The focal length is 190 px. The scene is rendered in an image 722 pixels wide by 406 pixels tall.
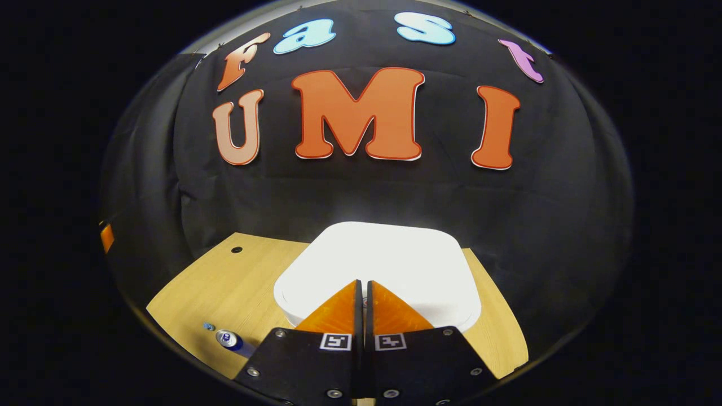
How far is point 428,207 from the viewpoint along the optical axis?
1.620 feet

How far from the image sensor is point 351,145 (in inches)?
17.58

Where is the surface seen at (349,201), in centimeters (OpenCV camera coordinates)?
(-4.1, -2.1, 53.5)

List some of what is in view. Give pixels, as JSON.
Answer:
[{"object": "counter", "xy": [214, 287]}, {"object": "pop can", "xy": [228, 340]}, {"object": "lid", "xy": [394, 259]}]

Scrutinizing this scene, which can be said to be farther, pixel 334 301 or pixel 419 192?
pixel 419 192

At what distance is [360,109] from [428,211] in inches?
14.47

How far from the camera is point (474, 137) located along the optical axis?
36.4 centimetres

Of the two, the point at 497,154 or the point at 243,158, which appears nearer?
the point at 497,154

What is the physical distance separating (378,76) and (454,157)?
1.002 feet

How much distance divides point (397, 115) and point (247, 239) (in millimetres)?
770

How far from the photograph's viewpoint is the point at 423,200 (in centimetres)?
48.6

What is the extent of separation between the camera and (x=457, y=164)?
16.22 inches

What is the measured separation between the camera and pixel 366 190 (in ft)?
1.663

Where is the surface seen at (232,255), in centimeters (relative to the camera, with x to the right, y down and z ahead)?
(-50.3, 21.0, 53.7)

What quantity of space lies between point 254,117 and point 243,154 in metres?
0.155

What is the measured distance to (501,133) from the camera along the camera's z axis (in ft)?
1.087

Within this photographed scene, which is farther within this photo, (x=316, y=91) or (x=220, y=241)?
(x=220, y=241)

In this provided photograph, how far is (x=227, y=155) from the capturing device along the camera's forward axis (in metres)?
0.521
